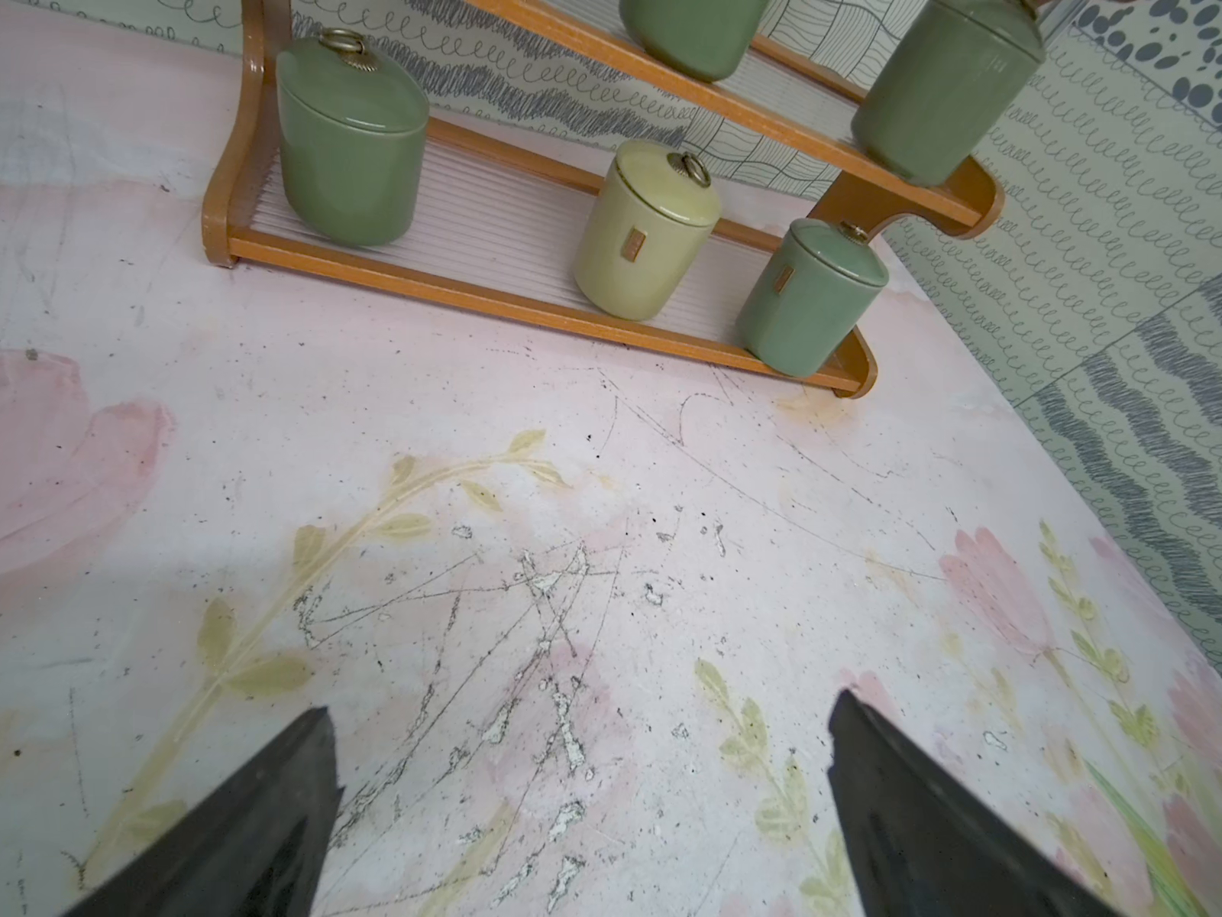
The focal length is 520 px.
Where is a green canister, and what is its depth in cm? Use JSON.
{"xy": [823, 278], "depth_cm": 35.6}
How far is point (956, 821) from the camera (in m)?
0.067
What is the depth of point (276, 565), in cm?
22.6
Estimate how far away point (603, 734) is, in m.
0.243
